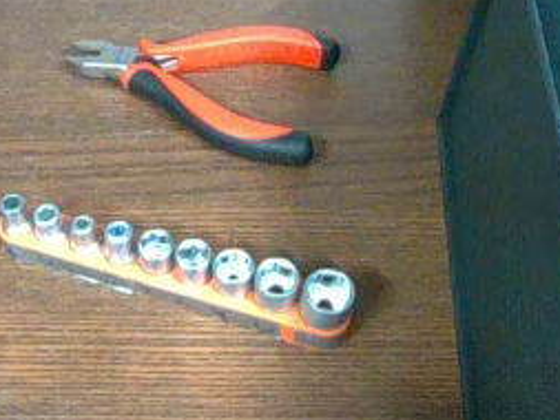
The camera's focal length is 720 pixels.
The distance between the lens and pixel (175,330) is 23 centimetres.
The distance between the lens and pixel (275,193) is 27 centimetres.
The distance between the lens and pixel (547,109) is 19 centimetres.
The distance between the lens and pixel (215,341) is 23 centimetres.
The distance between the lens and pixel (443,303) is 24 centimetres.
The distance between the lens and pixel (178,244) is 25 centimetres.
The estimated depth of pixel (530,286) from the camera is 19 centimetres.
